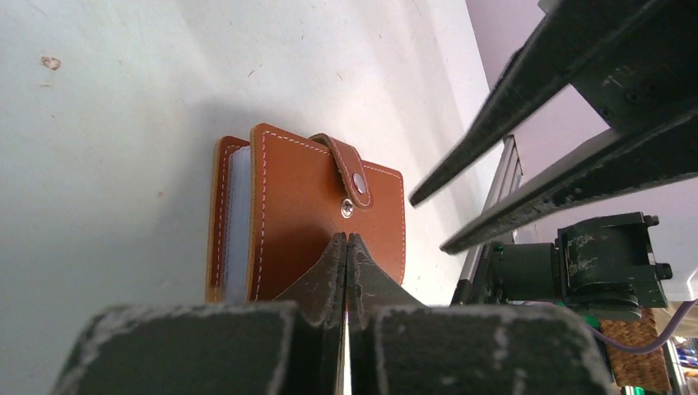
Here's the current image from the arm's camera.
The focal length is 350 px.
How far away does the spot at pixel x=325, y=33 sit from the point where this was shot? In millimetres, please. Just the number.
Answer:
209
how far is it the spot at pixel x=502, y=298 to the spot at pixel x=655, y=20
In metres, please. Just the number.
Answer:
0.335
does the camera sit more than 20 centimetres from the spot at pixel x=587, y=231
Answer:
yes
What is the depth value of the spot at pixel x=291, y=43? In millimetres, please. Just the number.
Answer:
184
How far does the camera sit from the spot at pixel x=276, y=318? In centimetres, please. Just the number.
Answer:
3.3
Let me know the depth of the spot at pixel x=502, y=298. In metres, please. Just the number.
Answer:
0.383
